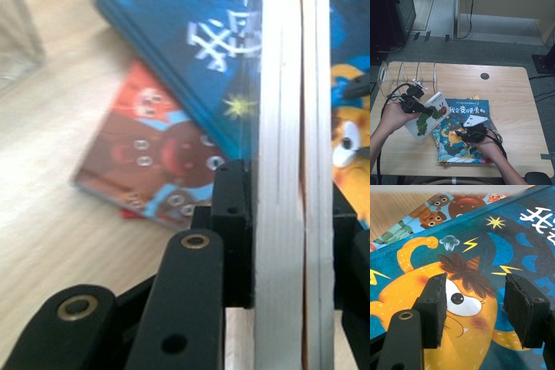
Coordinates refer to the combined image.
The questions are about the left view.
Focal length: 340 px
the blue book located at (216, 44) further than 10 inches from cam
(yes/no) No.
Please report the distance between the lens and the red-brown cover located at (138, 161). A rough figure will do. 8 inches.
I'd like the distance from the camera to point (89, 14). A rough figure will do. I'd say 9 inches.
